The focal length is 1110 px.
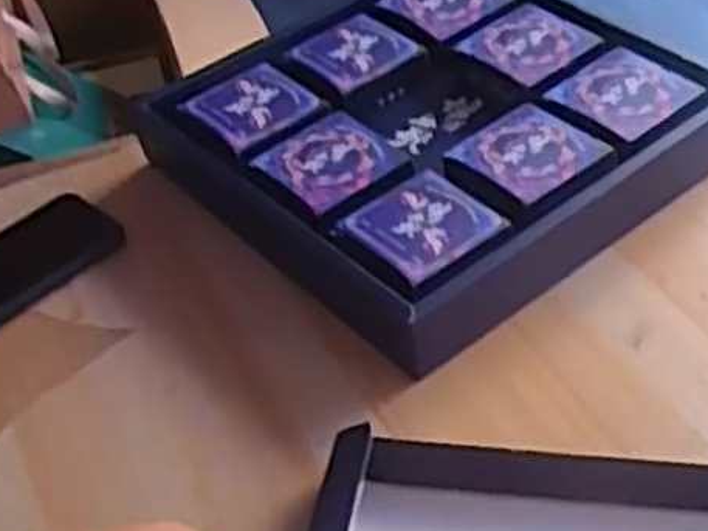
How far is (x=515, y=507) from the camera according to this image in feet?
2.07

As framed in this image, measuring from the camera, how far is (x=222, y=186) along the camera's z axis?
843 mm

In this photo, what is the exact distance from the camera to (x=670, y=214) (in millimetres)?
800

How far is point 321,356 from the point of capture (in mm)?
750

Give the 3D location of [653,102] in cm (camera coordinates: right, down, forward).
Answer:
(22.5, -12.2, 82.6)

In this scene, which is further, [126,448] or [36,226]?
[36,226]

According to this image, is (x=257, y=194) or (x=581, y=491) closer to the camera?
(x=581, y=491)

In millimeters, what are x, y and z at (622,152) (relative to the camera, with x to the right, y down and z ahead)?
(191, -81, 784)

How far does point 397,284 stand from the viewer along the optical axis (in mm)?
715

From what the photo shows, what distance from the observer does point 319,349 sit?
75.4 cm

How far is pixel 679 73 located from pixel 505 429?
339 mm

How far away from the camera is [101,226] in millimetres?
858

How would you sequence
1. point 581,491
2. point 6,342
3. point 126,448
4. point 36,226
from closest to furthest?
point 581,491
point 126,448
point 6,342
point 36,226

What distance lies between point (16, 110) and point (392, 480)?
36.90 inches

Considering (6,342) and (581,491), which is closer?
(581,491)

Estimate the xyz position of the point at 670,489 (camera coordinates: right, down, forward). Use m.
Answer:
(0.179, 0.127, 0.612)

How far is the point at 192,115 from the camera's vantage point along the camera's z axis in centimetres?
87.5

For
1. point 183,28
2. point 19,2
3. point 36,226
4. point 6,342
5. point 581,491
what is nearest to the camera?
point 581,491

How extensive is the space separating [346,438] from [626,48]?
16.49 inches

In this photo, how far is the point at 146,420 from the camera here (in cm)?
72.2

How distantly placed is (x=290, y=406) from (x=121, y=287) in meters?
0.17

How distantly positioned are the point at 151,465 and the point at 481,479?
0.683ft

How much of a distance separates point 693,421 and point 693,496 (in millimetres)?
70
